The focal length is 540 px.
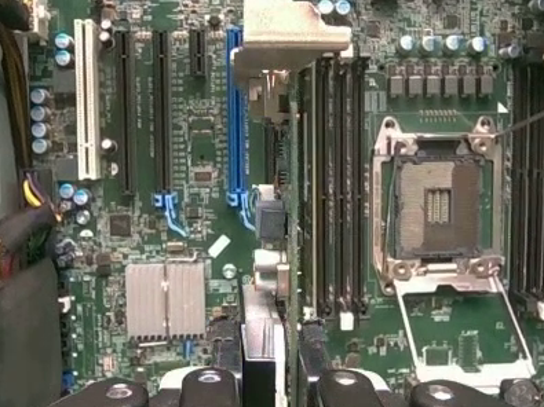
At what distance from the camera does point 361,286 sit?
317mm

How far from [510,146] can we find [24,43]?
28.0 cm

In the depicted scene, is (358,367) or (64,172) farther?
(358,367)

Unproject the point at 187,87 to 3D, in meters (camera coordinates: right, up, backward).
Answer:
(-0.047, 0.065, -0.300)

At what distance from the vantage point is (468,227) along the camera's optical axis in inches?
12.73

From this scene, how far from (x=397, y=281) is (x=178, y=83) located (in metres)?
0.166

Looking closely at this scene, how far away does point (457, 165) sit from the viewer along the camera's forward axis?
0.318 metres

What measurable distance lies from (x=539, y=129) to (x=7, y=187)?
0.299 m

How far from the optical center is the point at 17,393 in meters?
0.226

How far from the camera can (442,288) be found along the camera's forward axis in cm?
31.9

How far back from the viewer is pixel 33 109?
0.936 ft

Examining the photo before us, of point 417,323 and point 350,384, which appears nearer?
point 350,384

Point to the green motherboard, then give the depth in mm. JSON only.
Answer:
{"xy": [197, 158], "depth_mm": 304}

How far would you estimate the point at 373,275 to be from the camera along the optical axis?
12.64 inches

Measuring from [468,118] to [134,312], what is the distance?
8.70 inches

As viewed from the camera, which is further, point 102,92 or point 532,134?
point 532,134

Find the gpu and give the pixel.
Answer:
(281, 35)

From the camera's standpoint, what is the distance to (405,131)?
1.032 feet

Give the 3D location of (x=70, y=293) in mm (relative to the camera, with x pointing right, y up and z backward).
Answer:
(-115, -52, -305)
